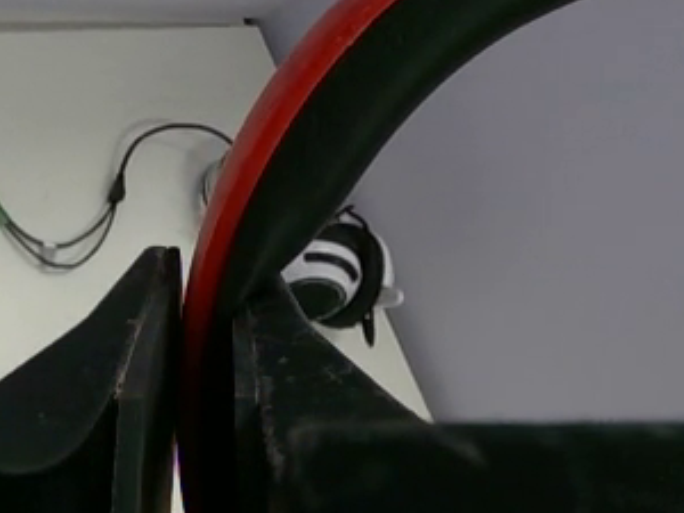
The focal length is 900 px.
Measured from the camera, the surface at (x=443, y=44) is 11.3 cm away.
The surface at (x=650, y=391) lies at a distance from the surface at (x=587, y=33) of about 34.1 cm.
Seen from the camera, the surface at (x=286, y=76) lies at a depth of 11.5 cm.
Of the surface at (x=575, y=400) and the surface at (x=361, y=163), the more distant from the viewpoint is the surface at (x=575, y=400).
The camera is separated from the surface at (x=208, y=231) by 11.5 cm.
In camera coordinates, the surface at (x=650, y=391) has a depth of 88.8 cm.
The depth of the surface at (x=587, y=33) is 84.6 cm.
